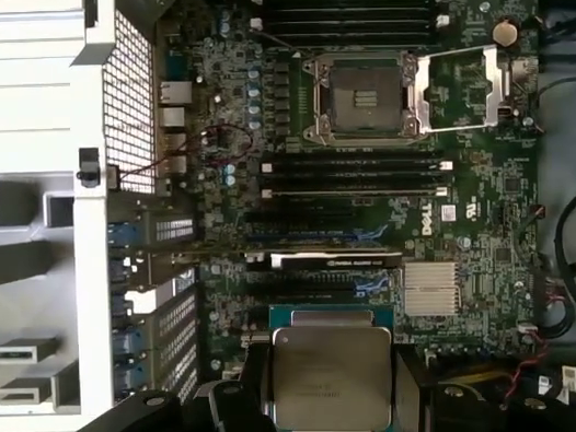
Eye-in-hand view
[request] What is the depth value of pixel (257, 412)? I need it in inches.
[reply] 3.9
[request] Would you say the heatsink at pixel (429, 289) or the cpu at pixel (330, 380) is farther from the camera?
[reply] heatsink
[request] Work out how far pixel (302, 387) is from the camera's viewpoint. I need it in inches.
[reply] 6.1
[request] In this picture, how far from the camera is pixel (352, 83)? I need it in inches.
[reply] 14.1
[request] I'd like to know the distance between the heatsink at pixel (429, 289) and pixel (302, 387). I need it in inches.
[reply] 9.0
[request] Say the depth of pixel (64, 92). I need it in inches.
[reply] 15.3
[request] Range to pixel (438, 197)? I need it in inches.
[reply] 14.1
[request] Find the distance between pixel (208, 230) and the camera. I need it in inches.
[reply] 14.4
